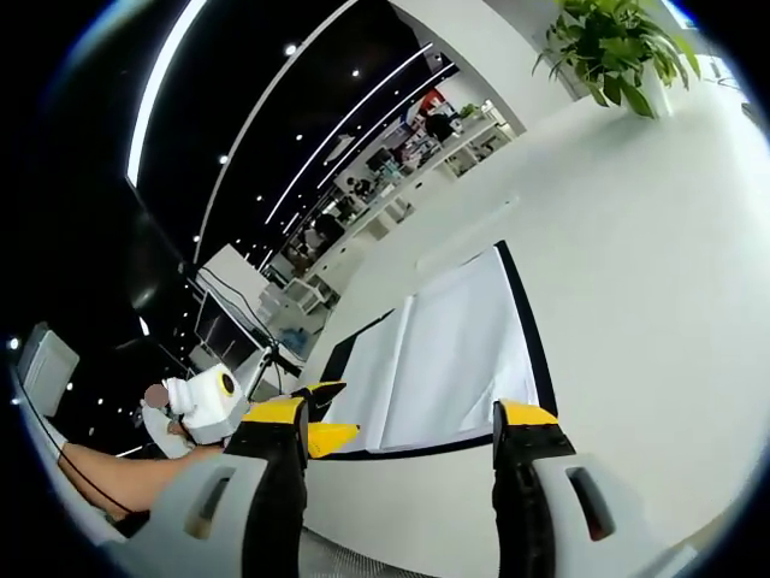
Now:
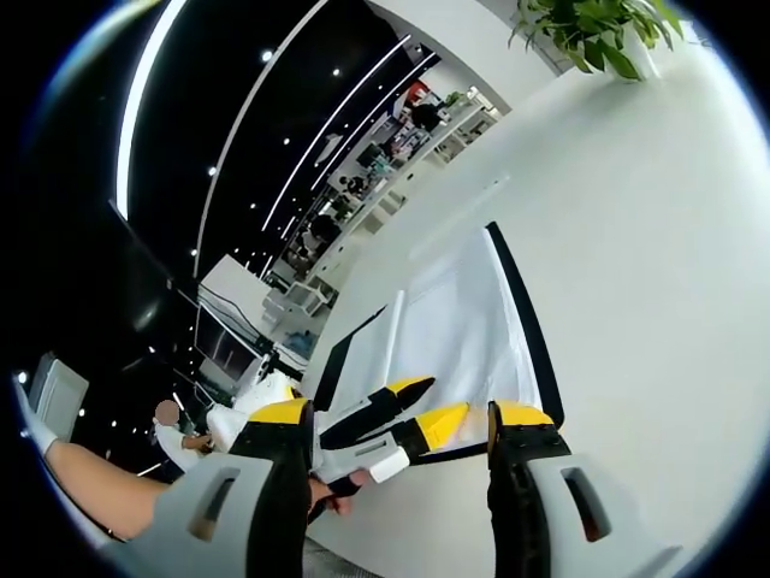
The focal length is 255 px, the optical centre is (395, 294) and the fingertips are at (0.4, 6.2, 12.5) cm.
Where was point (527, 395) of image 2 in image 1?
[527, 398]
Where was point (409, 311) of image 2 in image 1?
[417, 317]
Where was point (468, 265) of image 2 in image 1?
[478, 280]
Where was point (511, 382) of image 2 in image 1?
[515, 387]
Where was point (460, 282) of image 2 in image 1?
[469, 295]
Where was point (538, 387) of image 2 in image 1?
[537, 392]
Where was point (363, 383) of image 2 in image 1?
[368, 382]
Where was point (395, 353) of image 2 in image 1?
[402, 355]
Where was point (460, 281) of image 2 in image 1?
[469, 294]
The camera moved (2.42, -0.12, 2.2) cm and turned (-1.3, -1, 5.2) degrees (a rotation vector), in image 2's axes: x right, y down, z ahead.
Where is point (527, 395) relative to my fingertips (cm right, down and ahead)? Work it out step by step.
Same point in image 1: (527, 398)
Lens distortion: large, but it has little effect on this depth
Corrected for the turn = (527, 398) rotated by (1.3, 1, -5.2) degrees = (540, 380)
Parallax in y = 380 - 395 = -15 px
Pixels from centre = 380 - 294 = 86 px
Depth = (focal length × move down - pixels from centre × move ahead) / parallax = (255 × (-0.12) - 86 × 2.2) / (-15) = (-30.6 - 189.2) / (-15) = -219.8 / (-15) = 14.7 cm
Right of the camera ≈ 9.0 cm
Down from the camera ≈ 6.9 cm
Offset = (right, down, depth) - fingertips = (9.0, 6.9, 14.7) - (0.4, 6.2, 12.5) = (8.6, 0.7, 2.2) cm
If I closed now, would that point be between the fingertips? no
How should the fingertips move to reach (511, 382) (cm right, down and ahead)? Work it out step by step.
Same point in image 1: (515, 387)
Lens distortion: too large to triangulate
Estimated depth ≈ 17.2 cm
Right of the camera ≈ 8.9 cm
Down from the camera ≈ 6.7 cm
Offset = (right, down, depth) - fingertips = (8.9, 6.7, 17.2) - (0.4, 6.2, 12.5) = (8.5, 0.5, 4.7) cm
If I closed now, would that point be between the fingertips? no
